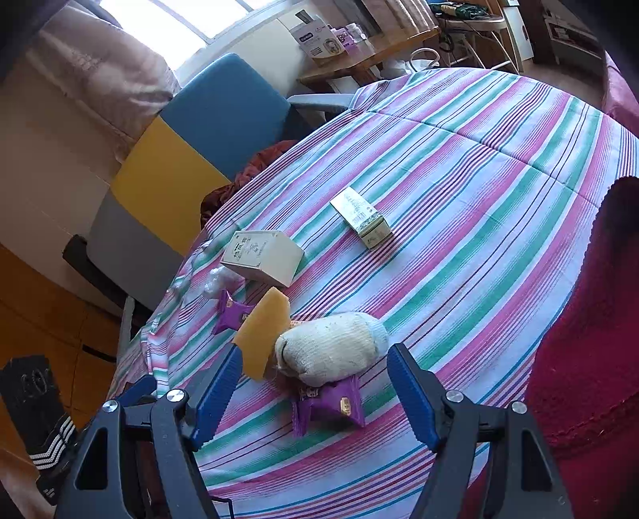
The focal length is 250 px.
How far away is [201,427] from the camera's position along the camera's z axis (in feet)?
0.21

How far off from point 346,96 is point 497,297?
0.62 m

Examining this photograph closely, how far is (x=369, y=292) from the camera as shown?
22.6cm

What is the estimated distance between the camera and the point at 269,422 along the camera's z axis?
0.709 ft

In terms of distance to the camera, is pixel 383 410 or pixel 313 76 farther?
pixel 313 76

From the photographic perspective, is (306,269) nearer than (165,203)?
Yes

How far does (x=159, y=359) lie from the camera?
0.41 meters

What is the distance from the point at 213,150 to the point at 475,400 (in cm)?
98.4

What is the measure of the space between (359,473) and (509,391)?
127 millimetres

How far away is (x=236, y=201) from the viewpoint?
0.46 metres

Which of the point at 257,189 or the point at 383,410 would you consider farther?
the point at 257,189

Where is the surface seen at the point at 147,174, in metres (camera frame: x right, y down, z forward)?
(-0.658, -0.410, 0.739)

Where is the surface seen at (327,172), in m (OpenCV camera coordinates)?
(0.021, -0.168, 0.363)

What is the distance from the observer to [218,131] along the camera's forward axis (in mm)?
740

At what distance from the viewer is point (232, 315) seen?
273mm

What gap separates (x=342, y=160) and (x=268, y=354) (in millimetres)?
310

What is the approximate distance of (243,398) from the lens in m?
0.25

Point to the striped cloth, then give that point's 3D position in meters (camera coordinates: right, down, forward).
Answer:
(459,199), at (0.148, -0.081, 0.209)
